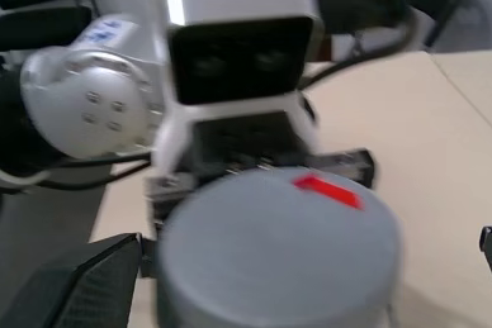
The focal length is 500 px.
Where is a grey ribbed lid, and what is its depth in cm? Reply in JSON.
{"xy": [277, 269], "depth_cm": 9.6}
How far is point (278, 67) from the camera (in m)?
0.16
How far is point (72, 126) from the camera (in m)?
0.25
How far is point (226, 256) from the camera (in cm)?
9.8
